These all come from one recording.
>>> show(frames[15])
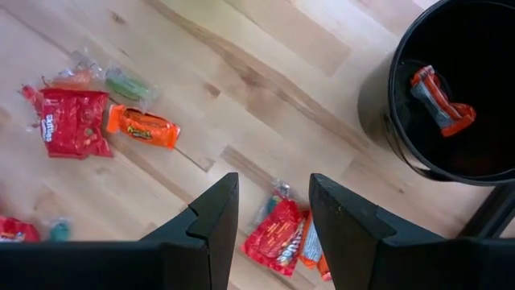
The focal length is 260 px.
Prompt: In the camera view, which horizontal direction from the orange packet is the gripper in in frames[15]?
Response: Right.

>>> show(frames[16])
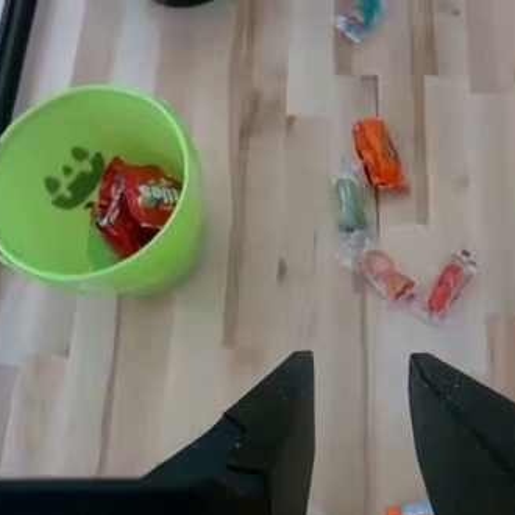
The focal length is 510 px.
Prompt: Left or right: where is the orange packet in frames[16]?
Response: Right.

